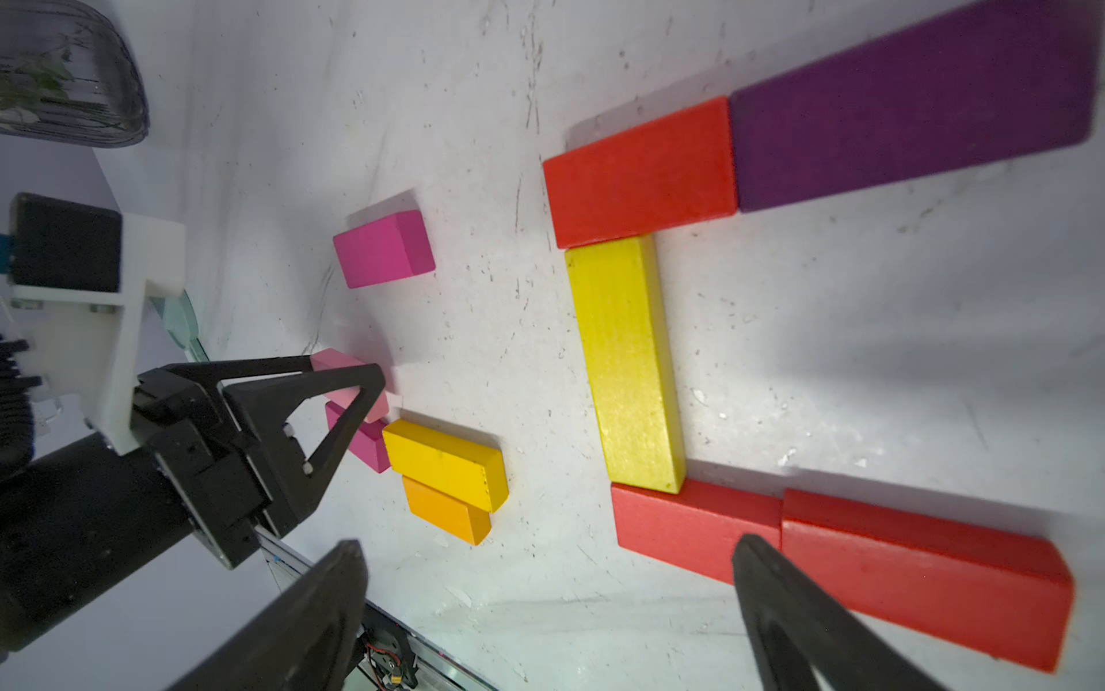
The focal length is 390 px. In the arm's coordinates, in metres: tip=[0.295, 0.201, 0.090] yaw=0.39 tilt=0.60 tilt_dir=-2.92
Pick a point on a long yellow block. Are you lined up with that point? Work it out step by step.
Long yellow block: at (628, 364)
Where the gripper would land if it went straight down: (643, 431)
Gap right in the image ~ -0.008 m
Gap up in the image ~ 0.024 m
Image right, in the arm's axes = (cos(yaw), sin(yaw)) = (cos(0.39), sin(0.39)) = (0.925, 0.380)
Image up, in the arm's axes = (-sin(yaw), cos(yaw)) = (-0.380, 0.925)
Move = gap right * image right + gap up * image up = -0.008 * (0.925, 0.380) + 0.024 * (-0.380, 0.925) = (-0.017, 0.019) m
New position = tip + move = (0.295, 0.201) + (-0.017, 0.019) = (0.278, 0.220) m
Length of the move = sqrt((-0.017)**2 + 0.019**2) = 0.025 m
Lined up (within 0.02 m)? 0.025 >= 0.02, so no
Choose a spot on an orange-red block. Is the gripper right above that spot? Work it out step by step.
Orange-red block: at (642, 173)
Where the gripper would land if it went straight down: (643, 431)
Gap right in the image ~ -0.007 m
Gap up in the image ~ 0.083 m
Image right, in the arm's axes = (cos(yaw), sin(yaw)) = (cos(0.39), sin(0.39)) = (0.925, 0.380)
Image up, in the arm's axes = (-sin(yaw), cos(yaw)) = (-0.380, 0.925)
Move = gap right * image right + gap up * image up = -0.007 * (0.925, 0.380) + 0.083 * (-0.380, 0.925) = (-0.038, 0.074) m
New position = tip + move = (0.295, 0.201) + (-0.038, 0.074) = (0.257, 0.275) m
Length of the move = sqrt((-0.038)**2 + 0.074**2) = 0.083 m
Lined up (within 0.02 m)? 0.083 >= 0.02, so no
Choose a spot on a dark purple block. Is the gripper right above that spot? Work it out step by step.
Dark purple block: at (908, 101)
Where the gripper would land if it went straight down: (643, 431)
Gap right in the image ~ 0.050 m
Gap up in the image ~ 0.096 m
Image right, in the arm's axes = (cos(yaw), sin(yaw)) = (cos(0.39), sin(0.39)) = (0.925, 0.380)
Image up, in the arm's axes = (-sin(yaw), cos(yaw)) = (-0.380, 0.925)
Move = gap right * image right + gap up * image up = 0.050 * (0.925, 0.380) + 0.096 * (-0.380, 0.925) = (0.010, 0.108) m
New position = tip + move = (0.295, 0.201) + (0.010, 0.108) = (0.305, 0.309) m
Length of the move = sqrt(0.010**2 + 0.108**2) = 0.108 m
Lined up (within 0.02 m)? 0.108 >= 0.02, so no
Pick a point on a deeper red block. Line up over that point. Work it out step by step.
Deeper red block: at (927, 574)
Where the gripper would land if it went straight down: (643, 431)
Gap right in the image ~ 0.083 m
Gap up in the image ~ -0.015 m
Image right, in the arm's axes = (cos(yaw), sin(yaw)) = (cos(0.39), sin(0.39)) = (0.925, 0.380)
Image up, in the arm's axes = (-sin(yaw), cos(yaw)) = (-0.380, 0.925)
Move = gap right * image right + gap up * image up = 0.083 * (0.925, 0.380) + (-0.015) * (-0.380, 0.925) = (0.082, 0.018) m
New position = tip + move = (0.295, 0.201) + (0.082, 0.018) = (0.377, 0.219) m
Length of the move = sqrt(0.082**2 + 0.018**2) = 0.084 m
Lined up already (within 0.02 m)? 0.084 >= 0.02, so no
